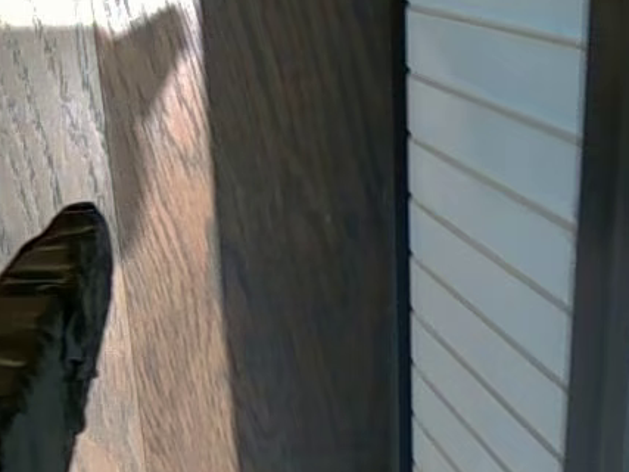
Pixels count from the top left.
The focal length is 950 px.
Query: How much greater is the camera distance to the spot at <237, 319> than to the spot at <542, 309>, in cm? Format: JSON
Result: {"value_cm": 20.9}
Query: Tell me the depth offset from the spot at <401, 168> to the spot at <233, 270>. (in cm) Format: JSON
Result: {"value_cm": 10.4}
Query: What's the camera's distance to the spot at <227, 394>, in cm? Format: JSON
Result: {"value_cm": 46.0}
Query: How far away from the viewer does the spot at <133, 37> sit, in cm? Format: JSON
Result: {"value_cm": 40.3}
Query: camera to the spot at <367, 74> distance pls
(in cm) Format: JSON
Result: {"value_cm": 43.7}
